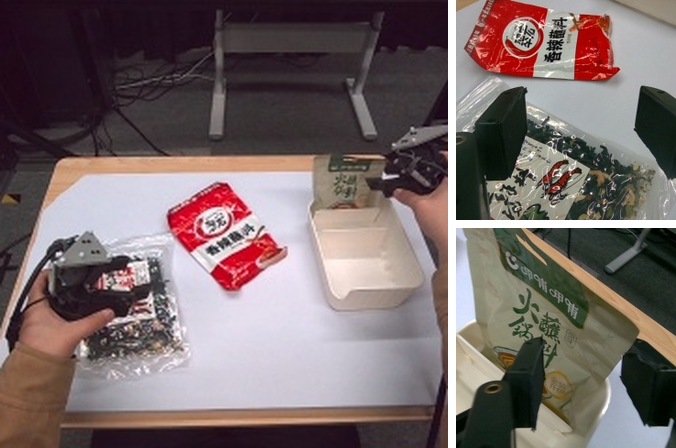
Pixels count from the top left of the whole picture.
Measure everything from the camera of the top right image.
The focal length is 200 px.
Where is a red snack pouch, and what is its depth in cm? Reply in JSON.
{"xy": [544, 43], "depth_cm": 31.2}
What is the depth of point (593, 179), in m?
0.192
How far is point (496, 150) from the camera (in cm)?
7.8
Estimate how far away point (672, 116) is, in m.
0.081
